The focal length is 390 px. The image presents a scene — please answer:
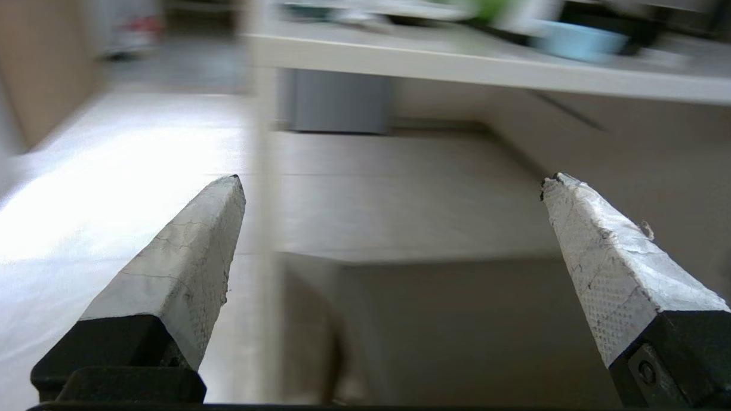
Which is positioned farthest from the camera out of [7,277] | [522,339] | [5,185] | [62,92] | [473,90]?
[473,90]

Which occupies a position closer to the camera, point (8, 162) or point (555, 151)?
point (8, 162)

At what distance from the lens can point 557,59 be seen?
0.652 m

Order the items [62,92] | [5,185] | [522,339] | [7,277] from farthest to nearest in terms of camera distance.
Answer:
[62,92]
[5,185]
[7,277]
[522,339]

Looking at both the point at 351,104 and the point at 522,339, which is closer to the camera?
the point at 522,339

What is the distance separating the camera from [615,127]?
167.8 cm

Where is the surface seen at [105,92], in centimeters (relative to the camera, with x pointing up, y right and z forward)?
(72.2, -166.2, 244.5)

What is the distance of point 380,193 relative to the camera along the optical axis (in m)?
1.882

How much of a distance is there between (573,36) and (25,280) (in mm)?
1554

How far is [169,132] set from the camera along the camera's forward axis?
2.118 metres

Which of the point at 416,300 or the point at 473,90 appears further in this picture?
the point at 473,90

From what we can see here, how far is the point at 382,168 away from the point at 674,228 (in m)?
1.273

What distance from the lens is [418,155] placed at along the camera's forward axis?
229.0cm

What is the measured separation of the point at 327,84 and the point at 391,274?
1.833m

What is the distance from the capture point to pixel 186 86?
2714 millimetres

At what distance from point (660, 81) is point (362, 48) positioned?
1.709 feet

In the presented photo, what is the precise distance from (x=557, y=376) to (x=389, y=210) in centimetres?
132.6

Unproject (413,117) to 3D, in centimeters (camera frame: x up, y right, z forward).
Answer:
(56.8, 31.2, 252.8)

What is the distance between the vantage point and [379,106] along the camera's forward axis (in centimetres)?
235.5

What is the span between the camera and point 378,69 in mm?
528

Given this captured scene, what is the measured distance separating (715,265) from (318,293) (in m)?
1.338

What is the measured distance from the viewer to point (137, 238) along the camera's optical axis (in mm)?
1375

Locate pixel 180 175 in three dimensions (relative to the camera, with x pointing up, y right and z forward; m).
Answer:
(0.140, -0.854, 1.775)
